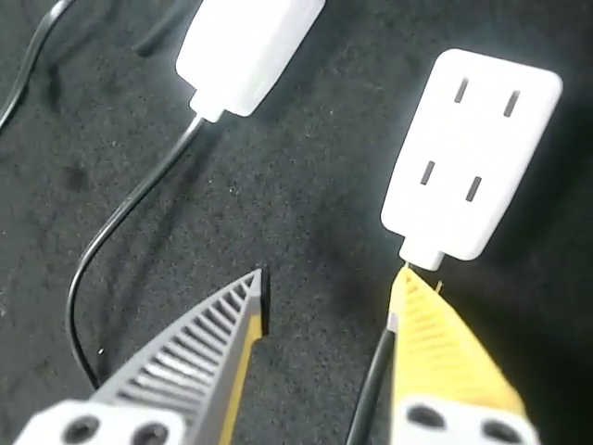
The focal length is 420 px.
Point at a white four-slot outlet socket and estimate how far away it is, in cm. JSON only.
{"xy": [470, 153], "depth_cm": 10.6}
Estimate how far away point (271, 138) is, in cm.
14.8
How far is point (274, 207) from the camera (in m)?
0.148
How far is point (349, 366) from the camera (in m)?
0.139
